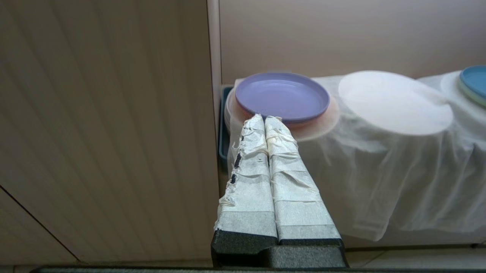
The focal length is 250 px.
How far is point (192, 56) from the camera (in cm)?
28.9
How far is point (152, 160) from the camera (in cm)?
40.5
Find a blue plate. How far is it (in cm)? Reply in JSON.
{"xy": [473, 74], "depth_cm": 62.2}
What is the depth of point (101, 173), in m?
0.425
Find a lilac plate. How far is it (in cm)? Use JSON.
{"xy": [284, 95], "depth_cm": 54.4}
